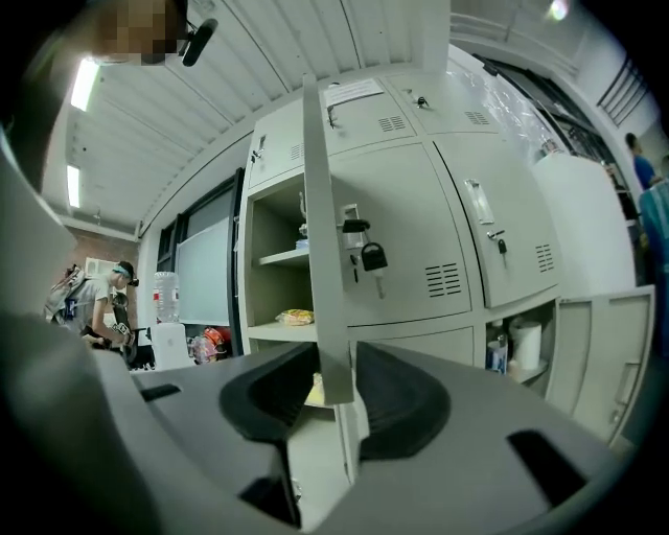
From the viewpoint of this photo, pixel <421, 152> is 31.3 cm away.
From the viewpoint of this photo, pixel <392, 162> is 33.3 cm away.
From the viewpoint of this photo, pixel <477, 219> is 25.0 cm away.
